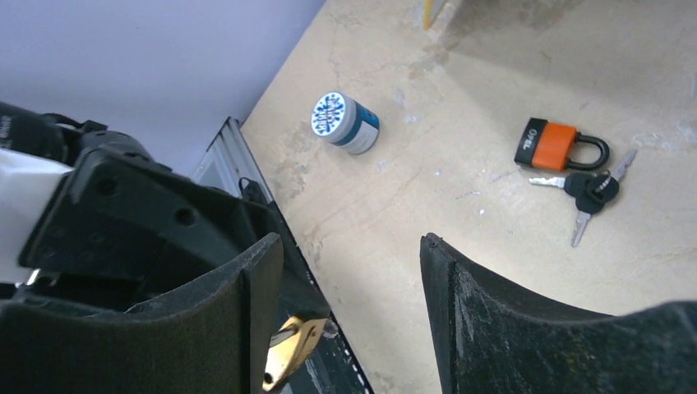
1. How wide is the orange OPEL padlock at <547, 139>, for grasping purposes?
4.1cm.
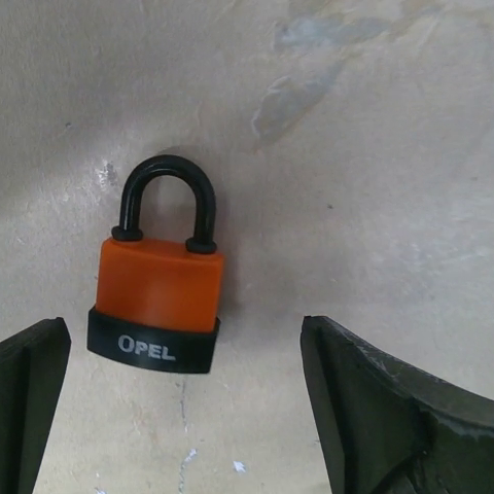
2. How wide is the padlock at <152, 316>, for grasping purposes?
4.1cm.
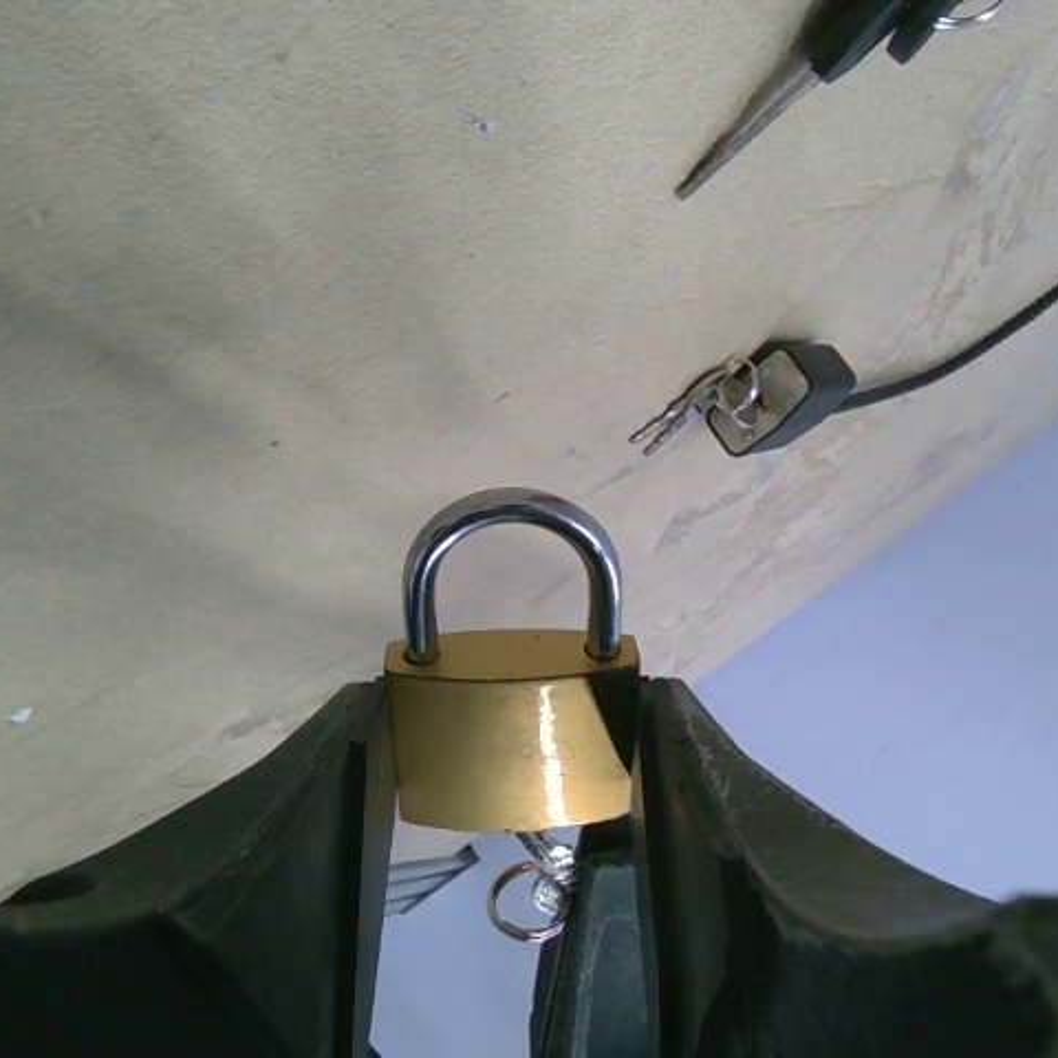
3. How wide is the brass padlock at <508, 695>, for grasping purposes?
3.7cm.
